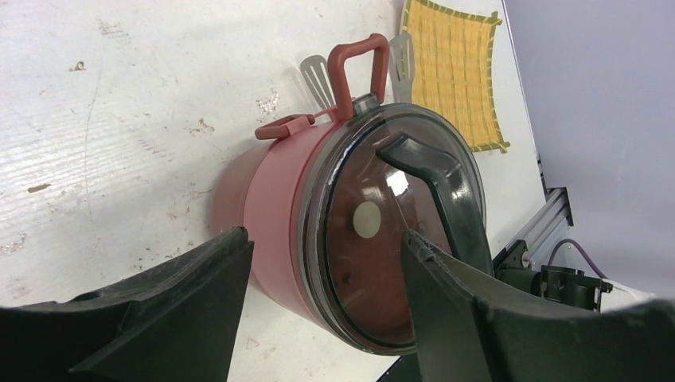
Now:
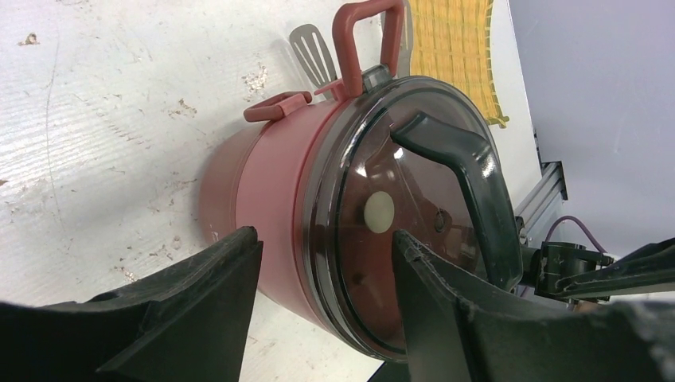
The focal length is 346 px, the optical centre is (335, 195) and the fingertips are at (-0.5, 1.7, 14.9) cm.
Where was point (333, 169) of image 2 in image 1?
[323, 180]
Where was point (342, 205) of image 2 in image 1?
[331, 212]
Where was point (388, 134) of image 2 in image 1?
[373, 152]
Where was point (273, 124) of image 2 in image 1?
[279, 142]
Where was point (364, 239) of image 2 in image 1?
[351, 242]
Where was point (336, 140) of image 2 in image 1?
[328, 155]
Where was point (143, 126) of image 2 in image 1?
[167, 142]
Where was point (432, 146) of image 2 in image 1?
[410, 162]
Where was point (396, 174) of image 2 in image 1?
[383, 187]
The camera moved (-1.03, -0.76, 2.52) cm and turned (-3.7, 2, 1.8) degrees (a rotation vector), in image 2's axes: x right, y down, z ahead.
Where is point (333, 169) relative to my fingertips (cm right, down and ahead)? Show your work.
Same point in image 1: (323, 180)
Lens distortion: small
With the camera's turn undone = (323, 180) rotated by (3.7, -2, -1.8) degrees = (310, 158)
Parallax in x = 310 - 333 = -23 px
Pixels from centre = 310 - 335 = -25 px
Depth = (focal length × move right - pixels from centre × move ahead) / parallax = (346 × (-1.03) - (-25) × 2.52) / (-23) = (-356.38 - (-63)) / (-23) = -293.38 / (-23) = 12.8 cm
Right of the camera = (x - centre x) × depth / focal length = (333 - 335) × 12.8 / 346 = -0.1 cm
Down from the camera = (y - centre y) × depth / focal length = (169 - 195) × 12.8 / 346 = -1.0 cm
From the fingertips = (right, down, depth) - fingertips = (-0.1, -1.0, 12.8) - (-0.5, 1.7, 14.9) = (0.4, -2.7, -2.1) cm
Between the fingers? no
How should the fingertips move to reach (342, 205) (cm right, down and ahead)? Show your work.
Same point in image 1: (331, 212)
Lens distortion: small
With the camera's turn undone = (331, 212) rotated by (3.7, -2, -1.8) degrees = (319, 190)
Parallax in x = 319 - 342 = -23 px
Pixels from centre = 319 - 335 = -16 px
Depth = (focal length × move right - pixels from centre × move ahead) / parallax = (346 × (-1.03) - (-16) × 2.52) / (-23) = (-356.38 - (-40.32)) / (-23) = -316.06 / (-23) = 13.7 cm
Right of the camera = (x - centre x) × depth / focal length = (342 - 335) × 13.7 / 346 = 0.3 cm
Down from the camera = (y - centre y) × depth / focal length = (205 - 195) × 13.7 / 346 = 0.4 cm
From the fingertips = (right, down, depth) - fingertips = (0.3, 0.4, 13.7) - (-0.5, 1.7, 14.9) = (0.8, -1.3, -1.2) cm
Between the fingers? maybe
